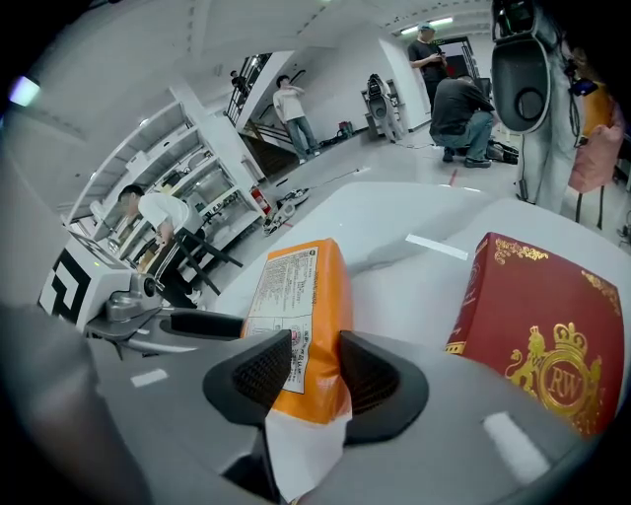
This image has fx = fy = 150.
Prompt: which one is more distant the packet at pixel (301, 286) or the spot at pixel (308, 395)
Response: I'd go with the packet at pixel (301, 286).

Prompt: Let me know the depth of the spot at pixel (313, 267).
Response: About 126 millimetres from the camera.

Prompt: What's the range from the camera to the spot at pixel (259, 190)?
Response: The spot at pixel (259, 190) sits about 1907 millimetres away.

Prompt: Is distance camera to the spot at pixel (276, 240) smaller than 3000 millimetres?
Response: yes

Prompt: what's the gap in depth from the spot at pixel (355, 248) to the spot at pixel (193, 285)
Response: Just about 1465 millimetres.

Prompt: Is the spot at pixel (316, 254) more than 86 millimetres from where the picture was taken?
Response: yes

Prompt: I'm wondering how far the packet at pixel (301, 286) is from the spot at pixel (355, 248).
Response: Looks like 134 millimetres.

